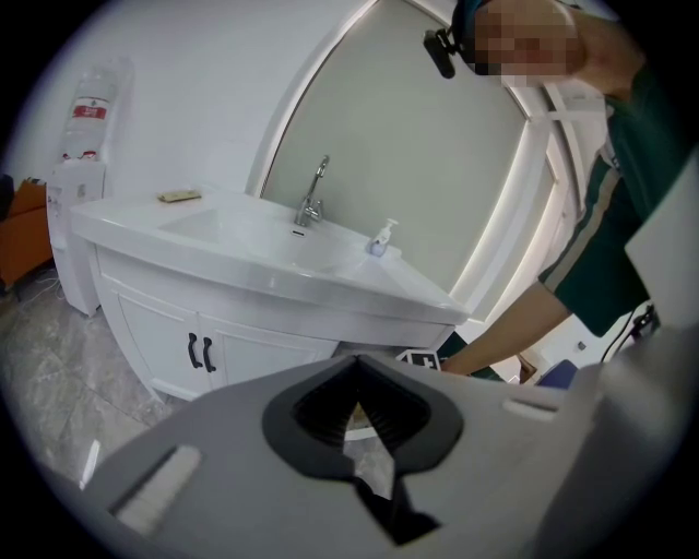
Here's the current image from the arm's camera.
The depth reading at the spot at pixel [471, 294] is 1195 mm.
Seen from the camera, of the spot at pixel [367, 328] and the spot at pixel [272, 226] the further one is the spot at pixel [272, 226].
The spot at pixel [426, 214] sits 938 mm from the camera.
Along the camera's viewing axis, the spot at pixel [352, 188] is 771 mm out.
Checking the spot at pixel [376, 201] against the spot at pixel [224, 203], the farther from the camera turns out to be the spot at pixel [376, 201].
